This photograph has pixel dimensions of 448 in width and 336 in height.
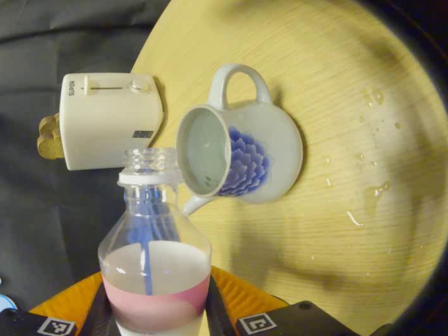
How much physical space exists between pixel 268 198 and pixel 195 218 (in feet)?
0.50

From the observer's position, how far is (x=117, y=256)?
7.9 centimetres

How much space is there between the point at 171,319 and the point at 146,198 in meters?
0.08

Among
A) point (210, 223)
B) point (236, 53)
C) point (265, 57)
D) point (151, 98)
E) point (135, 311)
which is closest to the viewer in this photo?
point (135, 311)

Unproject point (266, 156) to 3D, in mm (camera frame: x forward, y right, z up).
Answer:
(129, 28, 9)

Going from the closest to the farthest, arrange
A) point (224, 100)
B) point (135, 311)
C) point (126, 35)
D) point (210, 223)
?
point (135, 311)
point (224, 100)
point (210, 223)
point (126, 35)

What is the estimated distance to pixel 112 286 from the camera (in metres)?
0.08

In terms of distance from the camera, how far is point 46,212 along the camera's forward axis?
29.6 cm

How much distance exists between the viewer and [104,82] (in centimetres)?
24.3

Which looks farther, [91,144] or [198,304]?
[91,144]

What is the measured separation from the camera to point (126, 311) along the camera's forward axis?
0.07 meters

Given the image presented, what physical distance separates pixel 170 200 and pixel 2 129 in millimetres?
528

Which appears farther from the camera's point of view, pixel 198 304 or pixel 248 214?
pixel 248 214

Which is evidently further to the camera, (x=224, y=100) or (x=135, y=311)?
(x=224, y=100)

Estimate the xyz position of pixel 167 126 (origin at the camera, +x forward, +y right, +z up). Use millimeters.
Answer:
(319, -90, 79)

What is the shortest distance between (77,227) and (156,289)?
0.39 m

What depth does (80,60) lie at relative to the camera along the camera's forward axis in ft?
1.40

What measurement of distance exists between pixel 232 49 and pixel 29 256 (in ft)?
1.81

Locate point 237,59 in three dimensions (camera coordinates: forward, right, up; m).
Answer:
(0.192, 0.027, 0.131)

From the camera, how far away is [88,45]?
0.44m

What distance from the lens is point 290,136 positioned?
5.38 inches

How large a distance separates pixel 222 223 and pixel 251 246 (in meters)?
0.05

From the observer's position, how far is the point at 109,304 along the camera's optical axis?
0.08 m
